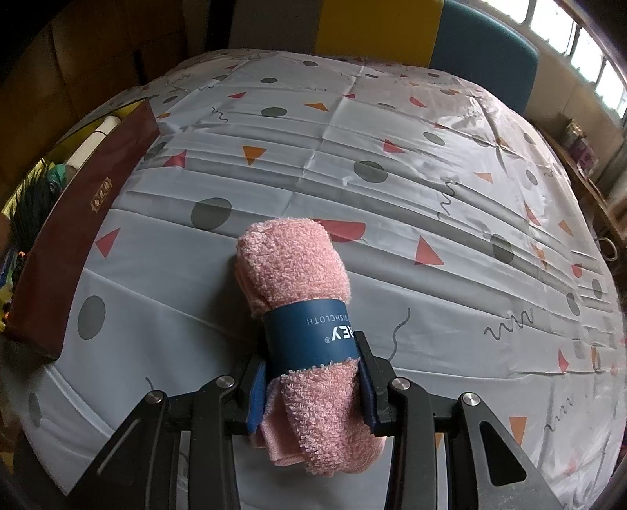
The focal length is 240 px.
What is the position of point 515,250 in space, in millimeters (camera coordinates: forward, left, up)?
(167, -193, 22)

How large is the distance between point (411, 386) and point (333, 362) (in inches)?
1.24

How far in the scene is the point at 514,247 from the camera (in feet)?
0.551

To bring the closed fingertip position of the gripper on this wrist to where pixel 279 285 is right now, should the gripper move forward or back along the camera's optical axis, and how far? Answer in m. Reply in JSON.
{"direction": "back", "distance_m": 0.027}

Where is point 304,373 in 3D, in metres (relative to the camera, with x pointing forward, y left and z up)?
(0.086, 0.003, -0.037)

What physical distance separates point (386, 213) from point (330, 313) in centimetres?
10.4

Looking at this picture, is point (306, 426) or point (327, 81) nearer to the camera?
point (306, 426)

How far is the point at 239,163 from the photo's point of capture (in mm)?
181

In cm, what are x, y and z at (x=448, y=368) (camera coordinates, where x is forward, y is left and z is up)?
(11.8, -8.0, -5.6)

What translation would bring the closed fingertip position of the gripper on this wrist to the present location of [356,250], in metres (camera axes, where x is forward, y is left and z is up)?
(0.021, -0.027, 0.051)

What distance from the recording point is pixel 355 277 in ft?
0.464

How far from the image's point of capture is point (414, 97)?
1.013 ft

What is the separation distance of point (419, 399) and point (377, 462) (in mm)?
57

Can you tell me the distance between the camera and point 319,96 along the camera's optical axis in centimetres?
27.3

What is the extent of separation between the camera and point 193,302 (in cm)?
12.3

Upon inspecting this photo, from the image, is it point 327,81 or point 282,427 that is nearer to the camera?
point 282,427

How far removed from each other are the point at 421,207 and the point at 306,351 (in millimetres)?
150

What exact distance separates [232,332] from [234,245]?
0.054 m

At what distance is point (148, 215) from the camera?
0.149m

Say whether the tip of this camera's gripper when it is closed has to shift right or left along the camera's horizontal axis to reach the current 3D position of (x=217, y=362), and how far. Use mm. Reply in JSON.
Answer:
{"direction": "left", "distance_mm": 49}

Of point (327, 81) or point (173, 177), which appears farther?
point (327, 81)

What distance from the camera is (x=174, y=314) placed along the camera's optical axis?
0.389 feet

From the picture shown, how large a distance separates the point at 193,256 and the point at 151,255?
0.109 ft

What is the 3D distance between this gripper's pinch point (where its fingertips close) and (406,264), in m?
0.077

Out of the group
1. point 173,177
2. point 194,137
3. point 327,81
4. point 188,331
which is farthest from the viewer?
point 327,81

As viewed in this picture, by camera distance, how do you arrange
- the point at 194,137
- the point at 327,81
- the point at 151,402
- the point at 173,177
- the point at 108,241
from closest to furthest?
the point at 151,402, the point at 108,241, the point at 173,177, the point at 194,137, the point at 327,81

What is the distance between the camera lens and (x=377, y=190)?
0.179m
